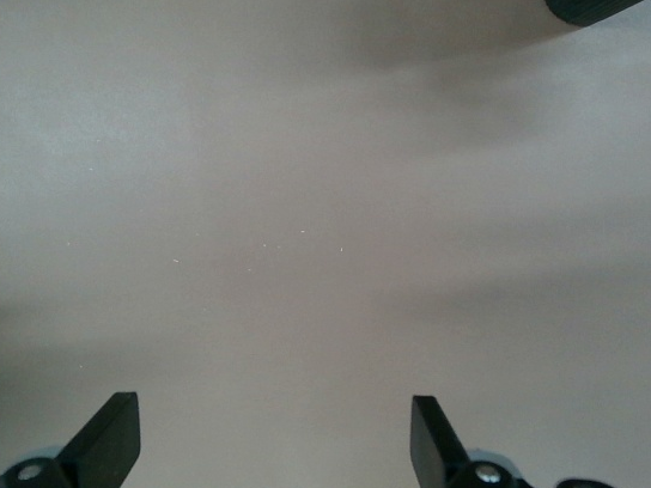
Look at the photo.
Input: Find out if pixel (615,391) is farther than 90 cm from the camera
Reply YES or NO.
Output: NO
Input: How far apart are pixel (603,386) and pixel (636,163) in real space, point to point? Round it. Reply in plain English.
Output: It comes to 28 cm.
Input: What is the distance between the camera and pixel (406,37)? Round it. Reply in plain English.
Output: 51 cm, roughly.
Input: Say the depth of pixel (636,163). Round it. Reply in plain English.
Output: Roughly 54 cm from the viewpoint.
